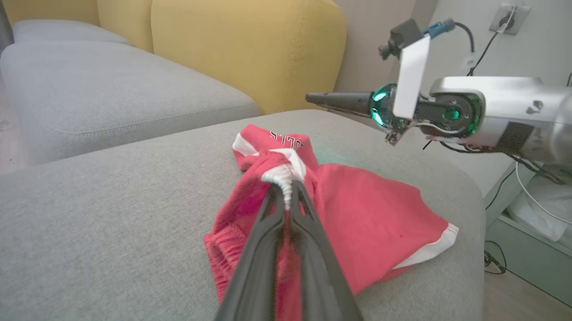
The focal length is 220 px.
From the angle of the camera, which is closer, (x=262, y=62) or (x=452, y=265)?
(x=452, y=265)

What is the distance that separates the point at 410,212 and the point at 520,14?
870mm

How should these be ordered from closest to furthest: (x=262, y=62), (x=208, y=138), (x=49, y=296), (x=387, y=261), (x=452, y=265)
(x=49, y=296), (x=387, y=261), (x=452, y=265), (x=208, y=138), (x=262, y=62)

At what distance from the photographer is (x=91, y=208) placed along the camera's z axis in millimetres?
201

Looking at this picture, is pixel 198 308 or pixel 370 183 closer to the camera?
pixel 198 308

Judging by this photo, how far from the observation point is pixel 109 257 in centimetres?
16.6

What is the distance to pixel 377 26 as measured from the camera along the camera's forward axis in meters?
0.74

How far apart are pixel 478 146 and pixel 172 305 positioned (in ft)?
1.01

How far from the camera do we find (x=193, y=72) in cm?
81.5

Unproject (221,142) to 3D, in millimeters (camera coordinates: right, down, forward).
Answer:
(-105, -46, 358)

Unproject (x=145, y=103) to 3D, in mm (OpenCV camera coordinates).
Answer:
(-332, -159, 510)

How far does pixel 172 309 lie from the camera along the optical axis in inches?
5.78

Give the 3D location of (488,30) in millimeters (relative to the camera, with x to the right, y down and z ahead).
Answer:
(705, -491, 715)

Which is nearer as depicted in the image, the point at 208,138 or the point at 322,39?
the point at 208,138

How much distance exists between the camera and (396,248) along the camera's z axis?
224 millimetres

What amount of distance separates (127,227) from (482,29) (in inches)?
44.71

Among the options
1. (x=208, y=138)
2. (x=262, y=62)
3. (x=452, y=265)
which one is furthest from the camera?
(x=262, y=62)

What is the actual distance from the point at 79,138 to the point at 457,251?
25.31 inches

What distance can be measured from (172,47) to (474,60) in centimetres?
134.8

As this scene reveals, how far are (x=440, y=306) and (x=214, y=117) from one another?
0.60 meters

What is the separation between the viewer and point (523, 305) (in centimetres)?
59.4

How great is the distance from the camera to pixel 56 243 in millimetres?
167

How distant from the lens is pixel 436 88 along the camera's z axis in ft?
0.73
